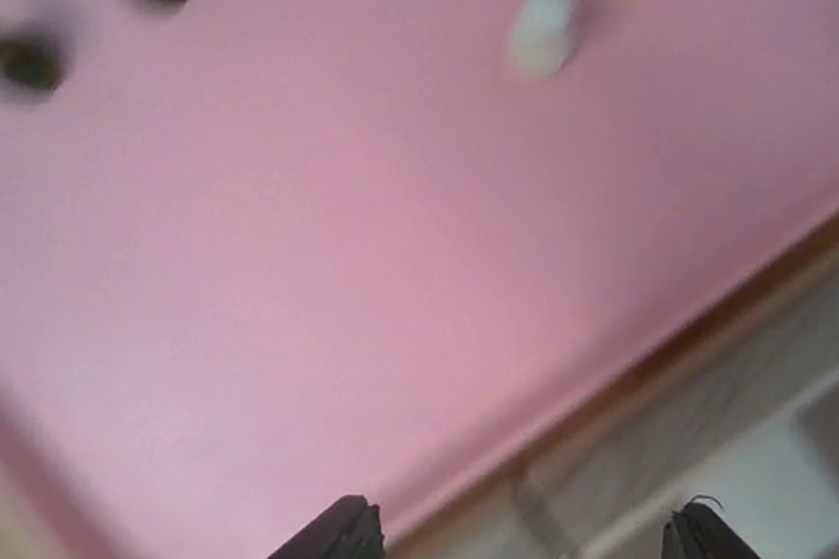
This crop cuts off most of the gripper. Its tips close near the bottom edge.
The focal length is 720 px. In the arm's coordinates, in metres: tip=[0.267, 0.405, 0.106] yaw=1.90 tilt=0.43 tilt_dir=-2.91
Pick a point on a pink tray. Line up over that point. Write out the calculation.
Pink tray: pixel (295, 261)
Where the gripper would land: (519, 420)
Gap right in the picture ≈ -0.056 m
Gap up in the picture ≈ 0.038 m
Picture right, in the arm's axes = (cos(yaw), sin(yaw)) = (cos(1.90), sin(1.90)) = (-0.323, 0.946)
Picture up, in the arm's axes = (-sin(yaw), cos(yaw)) = (-0.946, -0.323)
Move = gap right × picture right + gap up × picture up = -0.056 × (-0.323, 0.946) + 0.038 × (-0.946, -0.323) = (-0.018, -0.065) m
Goal = tip + move = (0.267, 0.405) + (-0.018, -0.065) = (0.249, 0.340) m
Distance to move = √((-0.018)² + (-0.065)²) = 0.067 m
Lined up before moving (within 0.02 m)? 0.067 ≥ 0.02, so no
